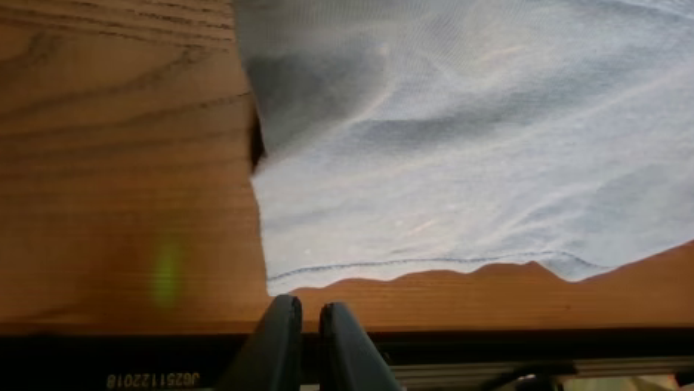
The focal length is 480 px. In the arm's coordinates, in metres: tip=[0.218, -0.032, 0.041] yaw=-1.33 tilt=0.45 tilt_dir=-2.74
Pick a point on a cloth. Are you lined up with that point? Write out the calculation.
Cloth: pixel (511, 36)
Going straight down, the gripper lands at: (296, 120)
Gap right in the image ≈ 0.050 m
Gap up in the image ≈ 0.026 m
Image right, in the arm's axes = (cos(yaw), sin(yaw)) = (cos(-1.33), sin(-1.33)) = (0.238, -0.971)
Image up, in the arm's axes = (-sin(yaw), cos(yaw)) = (0.971, 0.238)
Move = gap right × image right + gap up × image up = 0.050 × (0.238, -0.971) + 0.026 × (0.971, 0.238) = (0.037, -0.042) m
Target = tip + move = (0.218, -0.032) + (0.037, -0.042) = (0.255, -0.074) m
Length of the move = √(0.037² + (-0.042)²) = 0.056 m
Lined up (within 0.02 m)? 0.056 ≥ 0.02, so no
